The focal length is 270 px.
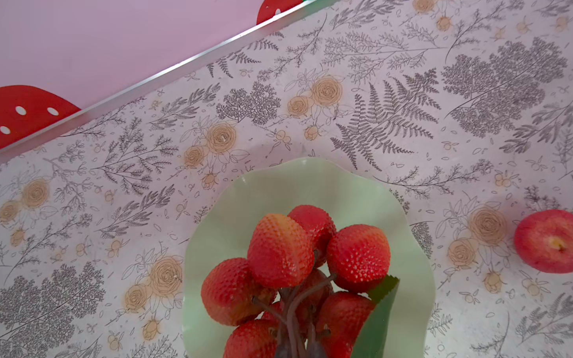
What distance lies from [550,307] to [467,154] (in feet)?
0.547

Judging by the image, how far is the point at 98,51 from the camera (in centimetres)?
35.3

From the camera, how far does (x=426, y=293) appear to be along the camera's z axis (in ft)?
0.692

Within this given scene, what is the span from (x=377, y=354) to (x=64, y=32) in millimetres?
421

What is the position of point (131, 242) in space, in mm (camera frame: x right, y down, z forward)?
(-190, 74, 334)

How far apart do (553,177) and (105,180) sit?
0.539 m

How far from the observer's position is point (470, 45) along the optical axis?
1.114 feet

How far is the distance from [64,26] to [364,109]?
1.140ft

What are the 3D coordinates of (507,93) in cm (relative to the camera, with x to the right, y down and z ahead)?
(26.6, -9.5, 31.3)

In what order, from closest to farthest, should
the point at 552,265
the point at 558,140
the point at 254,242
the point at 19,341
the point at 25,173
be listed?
the point at 254,242, the point at 552,265, the point at 558,140, the point at 19,341, the point at 25,173

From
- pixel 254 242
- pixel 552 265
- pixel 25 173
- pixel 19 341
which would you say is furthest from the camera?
pixel 25 173

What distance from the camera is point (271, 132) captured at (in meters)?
0.348

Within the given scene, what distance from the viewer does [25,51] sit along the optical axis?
32.5 cm

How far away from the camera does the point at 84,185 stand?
1.206 ft

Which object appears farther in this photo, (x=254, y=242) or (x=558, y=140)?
(x=558, y=140)

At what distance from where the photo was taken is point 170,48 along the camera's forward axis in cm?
38.2

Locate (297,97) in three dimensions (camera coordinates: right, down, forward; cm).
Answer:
(1.5, -9.8, 35.7)

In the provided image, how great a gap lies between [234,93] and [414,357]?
34.4 cm

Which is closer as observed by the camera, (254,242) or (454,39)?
(254,242)

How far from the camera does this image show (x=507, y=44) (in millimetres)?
333

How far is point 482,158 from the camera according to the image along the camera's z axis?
0.295 metres

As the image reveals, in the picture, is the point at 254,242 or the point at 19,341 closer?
the point at 254,242

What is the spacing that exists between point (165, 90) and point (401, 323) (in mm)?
395
